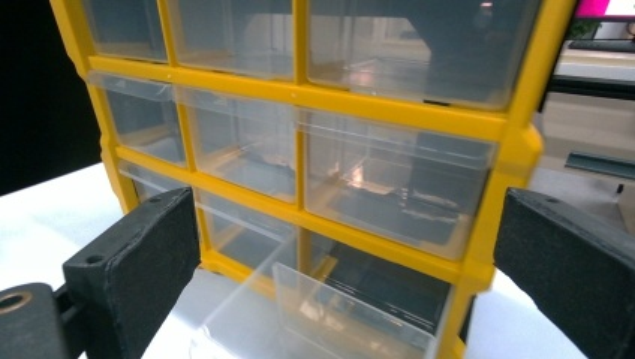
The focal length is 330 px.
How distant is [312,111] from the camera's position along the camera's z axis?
0.200 meters

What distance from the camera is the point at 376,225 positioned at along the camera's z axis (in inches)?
8.54

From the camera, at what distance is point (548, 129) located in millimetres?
1143

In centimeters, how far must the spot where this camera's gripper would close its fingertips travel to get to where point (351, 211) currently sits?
11.3

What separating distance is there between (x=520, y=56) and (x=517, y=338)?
256mm

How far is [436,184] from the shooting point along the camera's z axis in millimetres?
183

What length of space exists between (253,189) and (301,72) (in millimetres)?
110

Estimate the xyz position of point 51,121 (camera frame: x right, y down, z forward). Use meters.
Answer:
(-0.576, -0.128, 0.701)

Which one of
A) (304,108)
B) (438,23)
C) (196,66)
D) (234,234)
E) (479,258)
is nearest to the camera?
(438,23)

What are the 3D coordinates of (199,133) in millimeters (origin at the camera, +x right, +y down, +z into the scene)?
(-100, -40, 279)

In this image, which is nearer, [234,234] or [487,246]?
[487,246]

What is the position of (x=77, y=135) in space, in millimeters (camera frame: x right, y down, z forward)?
(-560, -106, 755)

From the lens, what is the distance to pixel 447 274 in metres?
0.197

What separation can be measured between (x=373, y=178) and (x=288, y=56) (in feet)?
0.307

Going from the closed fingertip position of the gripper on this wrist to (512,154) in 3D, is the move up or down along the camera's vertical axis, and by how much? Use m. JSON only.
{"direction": "up", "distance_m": 0.020}

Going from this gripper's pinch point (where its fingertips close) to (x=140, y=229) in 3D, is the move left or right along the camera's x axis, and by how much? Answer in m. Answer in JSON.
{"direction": "left", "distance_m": 0.048}

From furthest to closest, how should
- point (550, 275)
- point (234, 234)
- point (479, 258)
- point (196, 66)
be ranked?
point (234, 234), point (196, 66), point (479, 258), point (550, 275)

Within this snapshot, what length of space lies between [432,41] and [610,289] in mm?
134

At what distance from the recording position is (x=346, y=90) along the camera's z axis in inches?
7.63

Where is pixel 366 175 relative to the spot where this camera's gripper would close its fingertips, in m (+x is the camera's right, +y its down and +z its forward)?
(0.023, -0.011, 0.094)

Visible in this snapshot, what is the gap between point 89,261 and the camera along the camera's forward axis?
61 mm

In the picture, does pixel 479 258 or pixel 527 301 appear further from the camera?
pixel 527 301

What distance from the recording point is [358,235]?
8.83 inches

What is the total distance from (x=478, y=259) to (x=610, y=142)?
4.148 feet

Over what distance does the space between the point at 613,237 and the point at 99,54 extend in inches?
14.77

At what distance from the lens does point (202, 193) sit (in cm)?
29.9
